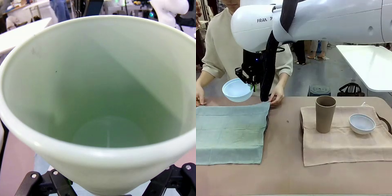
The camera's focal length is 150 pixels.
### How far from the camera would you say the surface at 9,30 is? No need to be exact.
Close to 3149 mm.

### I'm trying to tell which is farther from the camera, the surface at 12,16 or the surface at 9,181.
The surface at 12,16 is deeper.

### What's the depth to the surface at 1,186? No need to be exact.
Somewhere near 309 mm.

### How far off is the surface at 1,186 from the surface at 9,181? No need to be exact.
It comes to 34 mm.

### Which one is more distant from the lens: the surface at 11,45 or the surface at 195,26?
I think the surface at 195,26.

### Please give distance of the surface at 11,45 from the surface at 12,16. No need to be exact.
The distance is about 3459 mm.

